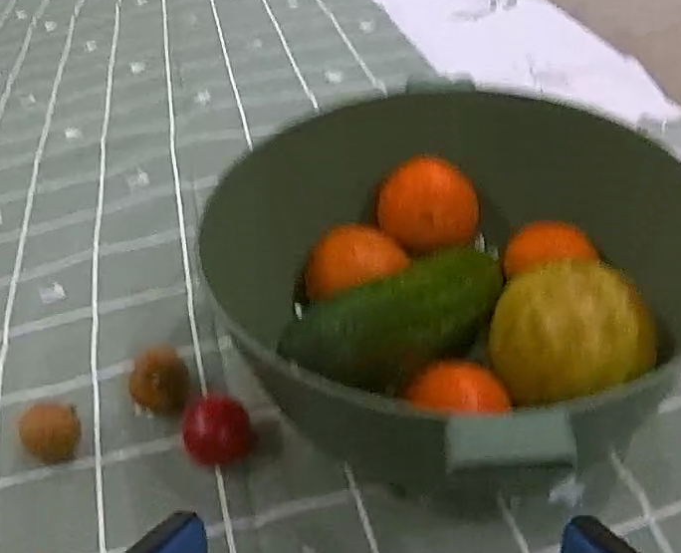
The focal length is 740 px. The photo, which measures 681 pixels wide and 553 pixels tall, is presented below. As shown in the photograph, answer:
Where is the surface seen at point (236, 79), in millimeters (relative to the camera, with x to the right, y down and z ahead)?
(-80, -151, 556)

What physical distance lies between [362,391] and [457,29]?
451 millimetres

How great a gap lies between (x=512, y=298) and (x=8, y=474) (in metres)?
0.219

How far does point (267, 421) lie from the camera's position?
0.977ft

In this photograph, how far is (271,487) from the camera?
0.893 ft

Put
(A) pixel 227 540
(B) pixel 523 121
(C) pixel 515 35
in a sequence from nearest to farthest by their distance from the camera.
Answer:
(A) pixel 227 540 < (B) pixel 523 121 < (C) pixel 515 35

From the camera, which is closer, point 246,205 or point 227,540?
point 227,540

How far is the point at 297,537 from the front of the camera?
254 millimetres

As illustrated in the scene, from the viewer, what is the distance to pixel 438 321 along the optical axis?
0.867ft

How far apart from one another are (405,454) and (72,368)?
0.613 feet

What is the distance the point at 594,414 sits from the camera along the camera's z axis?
0.192 metres

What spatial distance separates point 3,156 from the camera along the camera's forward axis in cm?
50.8

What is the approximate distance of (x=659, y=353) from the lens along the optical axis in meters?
0.260

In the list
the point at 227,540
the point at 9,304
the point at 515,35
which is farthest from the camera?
the point at 515,35

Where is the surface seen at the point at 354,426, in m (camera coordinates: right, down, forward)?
(0.004, 0.043, 0.211)

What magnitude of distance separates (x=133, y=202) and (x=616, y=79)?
354 millimetres

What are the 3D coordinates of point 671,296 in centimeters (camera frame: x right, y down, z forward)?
(12.9, 0.6, 27.2)

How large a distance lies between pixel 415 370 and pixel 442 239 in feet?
0.282

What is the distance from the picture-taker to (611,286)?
0.257m

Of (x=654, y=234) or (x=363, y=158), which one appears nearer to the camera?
(x=654, y=234)

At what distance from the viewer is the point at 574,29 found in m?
0.599

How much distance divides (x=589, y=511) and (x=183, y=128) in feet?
1.211

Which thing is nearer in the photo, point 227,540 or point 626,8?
point 227,540
